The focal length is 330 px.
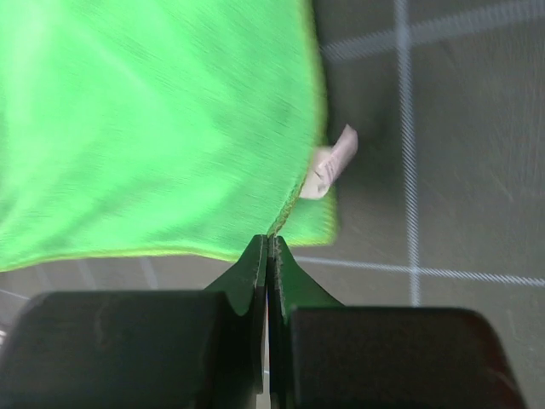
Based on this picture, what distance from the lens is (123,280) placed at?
1.024 feet

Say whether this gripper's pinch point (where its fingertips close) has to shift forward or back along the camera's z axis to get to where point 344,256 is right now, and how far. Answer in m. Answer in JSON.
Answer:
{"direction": "forward", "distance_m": 0.036}

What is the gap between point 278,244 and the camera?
0.424 ft

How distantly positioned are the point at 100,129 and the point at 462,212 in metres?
0.234

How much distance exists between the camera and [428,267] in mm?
164

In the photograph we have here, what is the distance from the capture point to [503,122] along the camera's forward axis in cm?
12.7

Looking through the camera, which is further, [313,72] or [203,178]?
[203,178]

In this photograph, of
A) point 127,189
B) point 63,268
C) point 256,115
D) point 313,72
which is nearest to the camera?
point 313,72

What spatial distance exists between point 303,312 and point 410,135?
131 mm

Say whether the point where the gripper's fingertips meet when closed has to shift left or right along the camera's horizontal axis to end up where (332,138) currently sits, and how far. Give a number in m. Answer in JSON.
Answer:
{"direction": "right", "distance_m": 0.031}

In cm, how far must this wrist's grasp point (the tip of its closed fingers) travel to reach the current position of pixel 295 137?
5.8

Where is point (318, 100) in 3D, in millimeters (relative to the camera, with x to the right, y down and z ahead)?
(21, -49, 158)

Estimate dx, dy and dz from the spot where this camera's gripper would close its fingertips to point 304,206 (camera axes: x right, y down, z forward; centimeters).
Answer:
(2.0, -1.7, 3.5)

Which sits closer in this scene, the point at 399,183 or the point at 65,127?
the point at 399,183

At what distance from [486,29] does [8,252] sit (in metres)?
0.436

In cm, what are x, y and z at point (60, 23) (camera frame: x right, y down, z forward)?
(-13.9, -11.8, 21.5)

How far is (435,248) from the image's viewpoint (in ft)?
0.521

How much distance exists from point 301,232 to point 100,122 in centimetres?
16.4

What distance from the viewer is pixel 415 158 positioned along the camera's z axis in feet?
0.483

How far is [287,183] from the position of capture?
0.183 m

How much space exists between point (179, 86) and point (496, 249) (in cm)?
18.0

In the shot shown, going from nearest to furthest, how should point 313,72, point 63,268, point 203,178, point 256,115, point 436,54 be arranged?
point 436,54 < point 313,72 < point 256,115 < point 203,178 < point 63,268

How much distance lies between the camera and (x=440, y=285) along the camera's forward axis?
16.5 centimetres

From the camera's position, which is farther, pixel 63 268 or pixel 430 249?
pixel 63 268

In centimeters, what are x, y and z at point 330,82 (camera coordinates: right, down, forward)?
(2.6, -5.6, 15.2)

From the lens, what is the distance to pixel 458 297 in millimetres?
163

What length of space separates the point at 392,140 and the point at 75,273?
351mm
